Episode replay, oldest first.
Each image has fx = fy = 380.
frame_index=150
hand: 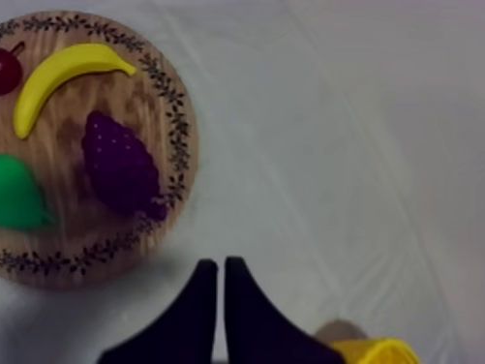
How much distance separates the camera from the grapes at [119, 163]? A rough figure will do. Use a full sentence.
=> The grapes at [119, 163] has a depth from the camera of 33 cm.
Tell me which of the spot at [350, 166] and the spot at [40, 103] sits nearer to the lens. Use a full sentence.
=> Of the spot at [350, 166] and the spot at [40, 103], the camera is closer to the spot at [40, 103].
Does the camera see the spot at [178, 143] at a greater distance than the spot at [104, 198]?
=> yes
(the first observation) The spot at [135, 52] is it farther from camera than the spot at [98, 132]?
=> yes
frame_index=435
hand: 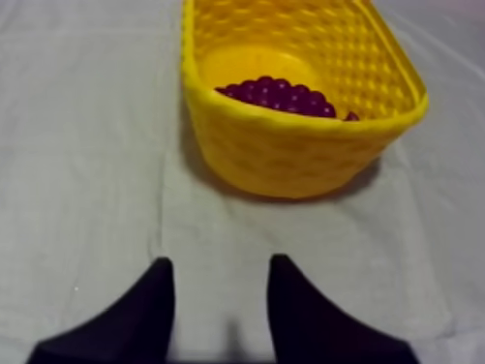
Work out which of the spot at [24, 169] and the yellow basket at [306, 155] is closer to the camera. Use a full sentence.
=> Comparing the spot at [24, 169] and the yellow basket at [306, 155], the smaller distance from the camera belongs to the yellow basket at [306, 155].
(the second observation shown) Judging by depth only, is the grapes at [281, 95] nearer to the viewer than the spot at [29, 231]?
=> no
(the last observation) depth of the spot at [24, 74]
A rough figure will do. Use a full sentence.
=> The spot at [24, 74] lies at roughly 33 cm from the camera.
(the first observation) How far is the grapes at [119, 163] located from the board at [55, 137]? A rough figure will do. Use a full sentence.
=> The board at [55, 137] lies at a distance from the grapes at [119, 163] of about 9 cm.
